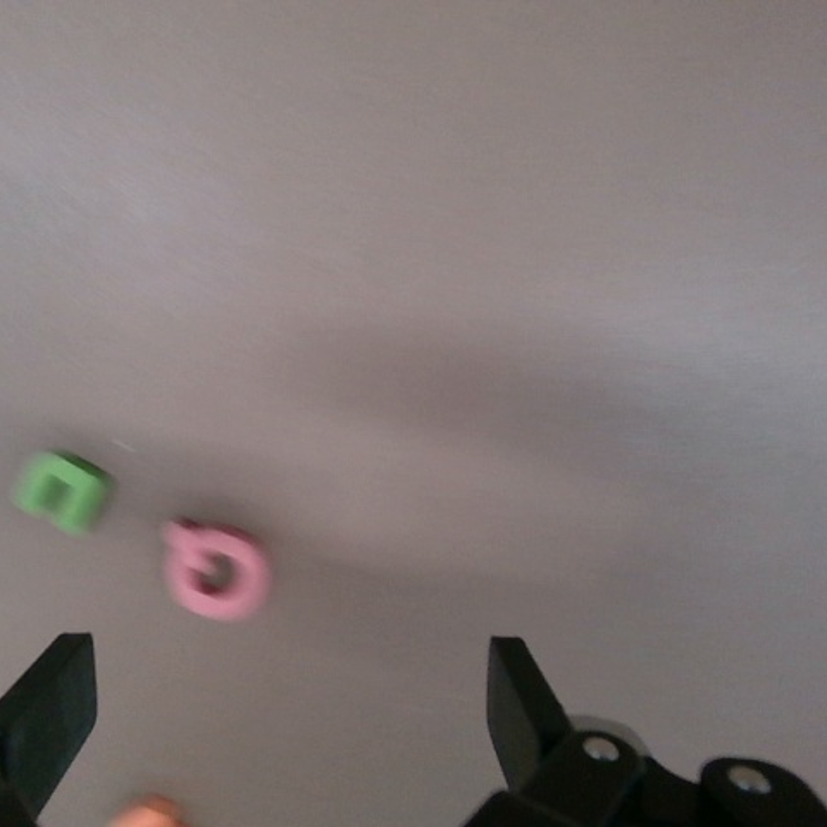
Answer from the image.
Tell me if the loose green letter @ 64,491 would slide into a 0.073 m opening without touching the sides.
yes

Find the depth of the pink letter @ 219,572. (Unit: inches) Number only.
9.5

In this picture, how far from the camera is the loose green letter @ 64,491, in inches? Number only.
9.3

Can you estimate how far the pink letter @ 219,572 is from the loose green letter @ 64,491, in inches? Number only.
2.5

